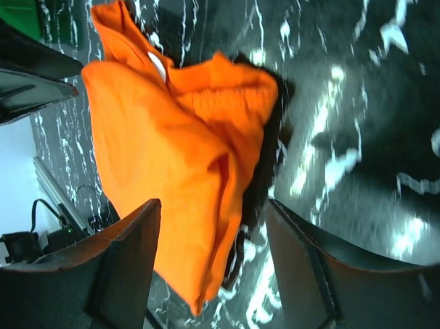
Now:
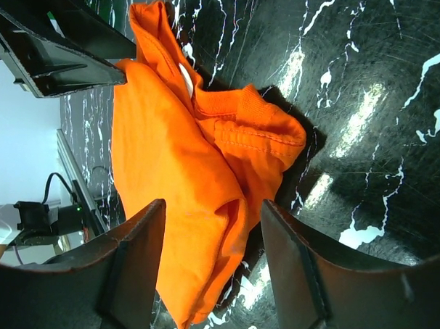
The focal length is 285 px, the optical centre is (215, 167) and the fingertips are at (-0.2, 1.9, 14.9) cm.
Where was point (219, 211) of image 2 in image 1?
[210, 169]
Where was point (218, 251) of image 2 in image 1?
[217, 215]
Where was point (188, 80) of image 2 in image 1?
[159, 65]
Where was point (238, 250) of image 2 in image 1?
[235, 210]
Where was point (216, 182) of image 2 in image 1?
[203, 143]
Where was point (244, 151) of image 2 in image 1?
[224, 113]
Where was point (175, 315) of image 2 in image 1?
[186, 295]
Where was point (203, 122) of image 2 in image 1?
[181, 97]
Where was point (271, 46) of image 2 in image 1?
[231, 14]
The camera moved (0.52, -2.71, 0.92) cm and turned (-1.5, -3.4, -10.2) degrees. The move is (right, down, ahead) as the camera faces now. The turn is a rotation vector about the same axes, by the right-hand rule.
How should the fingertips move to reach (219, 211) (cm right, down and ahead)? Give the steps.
In image 1: (210, 169)
Lens distortion: small
With the camera's turn undone = (210, 169) rotated by (1.5, 3.4, 10.2) degrees = (227, 162)
Shift in y = 162 - 211 = -49 px
Pixels from centre = 162 - 167 = -5 px
Depth = (focal length × move down - pixels from centre × move ahead) / shift = (285 × (-2.71) - (-5) × 0.92) / (-49) = (-772.35 - (-4.6)) / (-49) = -767.75 / (-49) = 15.7 cm
Right of the camera = (x - centre x) × depth / focal length = (219 - 215) × 15.7 / 285 = 0.2 cm
Down from the camera = (y - centre y) × depth / focal length = (211 - 167) × 15.7 / 285 = 2.4 cm
From the fingertips = (right, down, depth) - fingertips = (0.2, 2.4, 15.7) - (-0.2, 1.9, 14.9) = (0.4, 0.5, 0.8) cm
Between the fingers? yes
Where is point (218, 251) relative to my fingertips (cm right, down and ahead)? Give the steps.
In image 1: (217, 215)
Lens distortion: small
With the camera's turn undone = (217, 215) rotated by (1.5, 3.4, 10.2) degrees = (226, 209)
Shift in y = 209 - 251 = -42 px
Pixels from centre = 209 - 167 = 42 px
Depth = (focal length × move down - pixels from centre × move ahead) / shift = (285 × (-2.71) - 42 × 0.92) / (-42) = (-772.35 - 38.64) / (-42) = -810.99 / (-42) = 19.3 cm
Right of the camera = (x - centre x) × depth / focal length = (218 - 215) × 19.3 / 285 = 0.2 cm
Down from the camera = (y - centre y) × depth / focal length = (251 - 167) × 19.3 / 285 = 5.7 cm
From the fingertips = (right, down, depth) - fingertips = (0.2, 5.7, 19.3) - (-0.2, 1.9, 14.9) = (0.4, 3.8, 4.4) cm
Between the fingers? no
